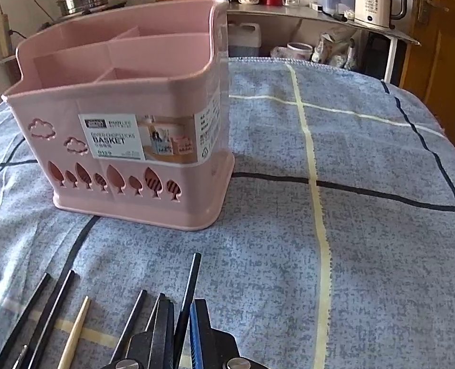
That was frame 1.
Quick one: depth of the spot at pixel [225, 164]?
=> 23.7 centimetres
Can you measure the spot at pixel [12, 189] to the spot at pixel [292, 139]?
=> 28.5 centimetres
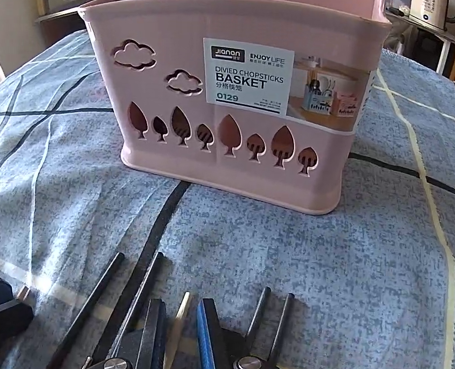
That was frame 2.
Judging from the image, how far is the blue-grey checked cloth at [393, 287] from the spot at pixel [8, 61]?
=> 147.7 centimetres
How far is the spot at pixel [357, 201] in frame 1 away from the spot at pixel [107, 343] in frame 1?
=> 20.8 centimetres
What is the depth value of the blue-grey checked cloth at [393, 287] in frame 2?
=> 12.7 centimetres
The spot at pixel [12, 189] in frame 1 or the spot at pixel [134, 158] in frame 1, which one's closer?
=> the spot at pixel [134, 158] in frame 1
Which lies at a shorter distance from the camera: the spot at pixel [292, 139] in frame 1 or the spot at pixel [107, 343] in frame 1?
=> the spot at pixel [107, 343] in frame 1
